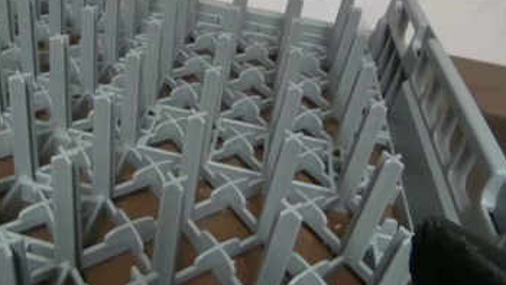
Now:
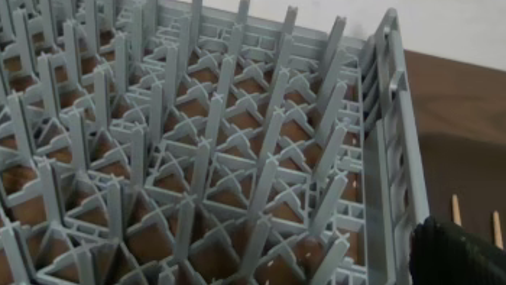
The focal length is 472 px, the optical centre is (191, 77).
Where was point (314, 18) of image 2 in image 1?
[318, 10]
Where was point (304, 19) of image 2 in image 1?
[305, 15]
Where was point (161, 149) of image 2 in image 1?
[156, 113]
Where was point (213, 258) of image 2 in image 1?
[222, 223]
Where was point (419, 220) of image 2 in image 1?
[484, 141]
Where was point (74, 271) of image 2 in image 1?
[45, 228]
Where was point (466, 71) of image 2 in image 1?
[479, 67]
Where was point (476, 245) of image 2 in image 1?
on the gripper
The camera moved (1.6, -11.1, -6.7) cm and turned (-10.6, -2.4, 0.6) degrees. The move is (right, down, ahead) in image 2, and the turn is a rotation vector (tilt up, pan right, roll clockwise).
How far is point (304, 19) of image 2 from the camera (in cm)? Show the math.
Match in image 1: (305, 15)
Lens distortion: small
Corrected for the turn = (305, 15) rotated by (10.6, 2.4, -0.6) degrees = (331, -80)
Shift in y = -80 - 19 = -99 px
Pixels from centre = -80 - 77 = -157 px
Depth = (focal length * move down - pixels from centre * move ahead) / shift = (472 * (-11.1) - (-157) * (-6.7)) / (-99) = (-5239.2 - 1051.9) / (-99) = -6291.1 / (-99) = 63.5 cm
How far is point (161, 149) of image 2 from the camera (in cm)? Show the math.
Match in image 1: (156, 113)
Lens distortion: small
Corrected for the turn = (156, 113) rotated by (10.6, 2.4, -0.6) degrees = (176, 26)
Shift in y = 26 - 149 = -123 px
Pixels from centre = 26 - 77 = -51 px
Depth = (focal length * move down - pixels from centre * move ahead) / shift = (472 * (-11.1) - (-51) * (-6.7)) / (-123) = (-5239.2 - 341.7) / (-123) = -5580.9 / (-123) = 45.4 cm
